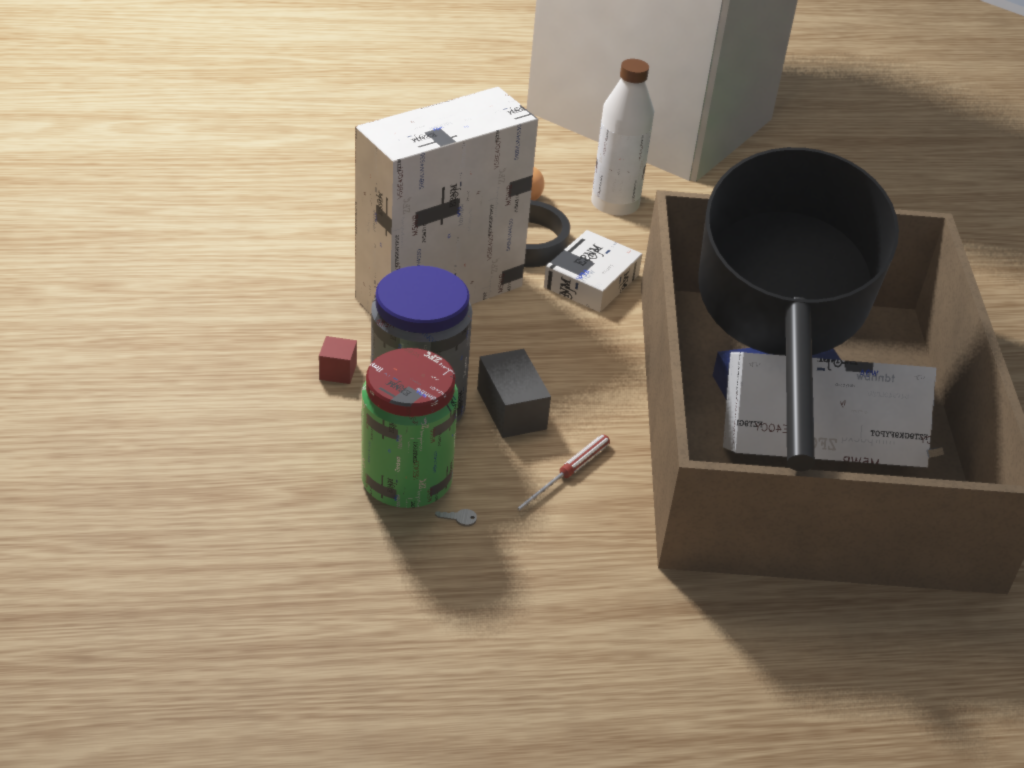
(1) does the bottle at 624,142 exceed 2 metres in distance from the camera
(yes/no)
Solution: No.
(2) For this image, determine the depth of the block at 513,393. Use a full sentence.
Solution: From the lens, the block at 513,393 is about 1.30 metres away.
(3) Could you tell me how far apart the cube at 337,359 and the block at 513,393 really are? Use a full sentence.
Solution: The cube at 337,359 and the block at 513,393 sit about 0.17 metres from each other.
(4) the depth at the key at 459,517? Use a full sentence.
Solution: The depth of the key at 459,517 is 1.23 metres.
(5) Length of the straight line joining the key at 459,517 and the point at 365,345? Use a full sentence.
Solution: The segment joining the key at 459,517 and the point at 365,345 has a length of 0.25 metres.
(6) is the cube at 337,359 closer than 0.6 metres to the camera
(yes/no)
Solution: No.
